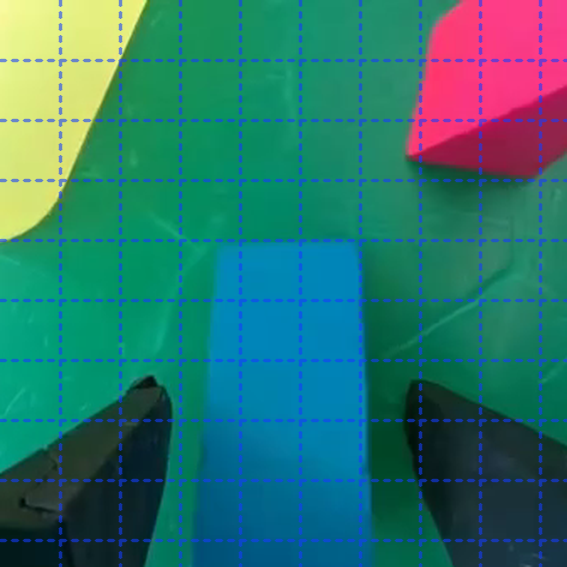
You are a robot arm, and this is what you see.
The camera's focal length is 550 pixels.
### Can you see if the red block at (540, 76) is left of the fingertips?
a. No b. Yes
a. No

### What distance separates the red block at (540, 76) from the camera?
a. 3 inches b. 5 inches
a. 3 inches

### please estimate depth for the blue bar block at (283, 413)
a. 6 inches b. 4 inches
b. 4 inches

